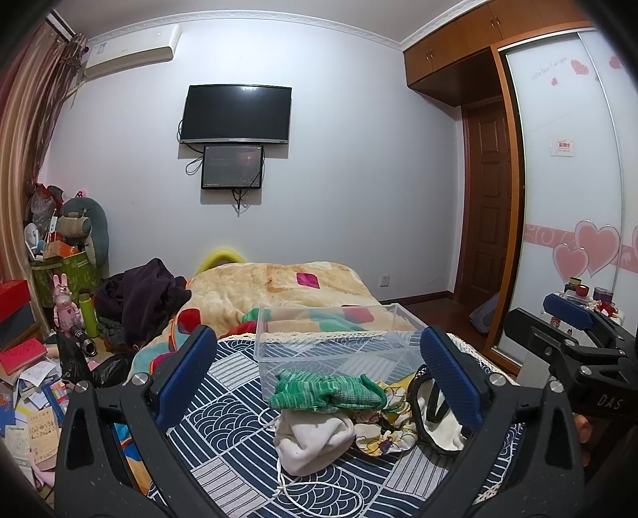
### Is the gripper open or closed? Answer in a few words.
It is open

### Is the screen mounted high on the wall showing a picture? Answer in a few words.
No, it is dark

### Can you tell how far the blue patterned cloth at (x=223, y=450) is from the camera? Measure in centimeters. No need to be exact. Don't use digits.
eighteen centimetres

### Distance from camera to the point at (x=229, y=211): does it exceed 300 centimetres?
no

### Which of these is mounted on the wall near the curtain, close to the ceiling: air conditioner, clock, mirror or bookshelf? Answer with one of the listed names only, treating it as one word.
air conditioner

